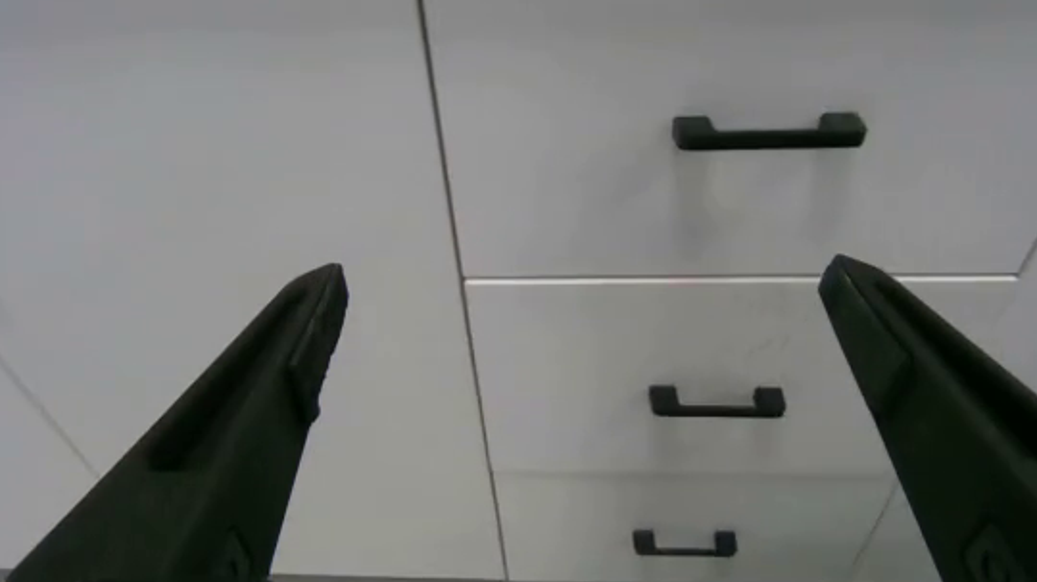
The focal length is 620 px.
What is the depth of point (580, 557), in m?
0.66
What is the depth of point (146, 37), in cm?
33.8
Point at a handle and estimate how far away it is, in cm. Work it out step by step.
Position in the image: (842, 127)
Edges: (673, 134), (866, 129)
Apparent size = √((866 − 673)² + (134 − 129)²) = 193 px
Real size ≈ 10.8 cm
Depth = focal length × real size ÷ apparent size = 620 × 10.8 ÷ 193 = 34.7 cm
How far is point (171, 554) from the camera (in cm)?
6.8
